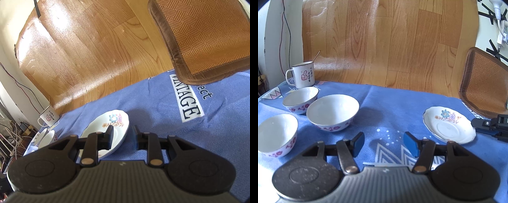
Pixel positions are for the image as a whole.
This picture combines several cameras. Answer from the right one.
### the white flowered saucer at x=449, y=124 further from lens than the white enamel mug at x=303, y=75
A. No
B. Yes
A

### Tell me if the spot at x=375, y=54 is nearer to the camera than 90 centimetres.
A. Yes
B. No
A

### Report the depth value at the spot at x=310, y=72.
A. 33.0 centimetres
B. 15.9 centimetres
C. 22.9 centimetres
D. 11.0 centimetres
A

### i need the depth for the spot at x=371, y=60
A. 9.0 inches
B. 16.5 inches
B

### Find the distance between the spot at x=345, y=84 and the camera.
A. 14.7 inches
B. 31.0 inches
A

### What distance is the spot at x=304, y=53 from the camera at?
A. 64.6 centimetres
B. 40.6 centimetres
B

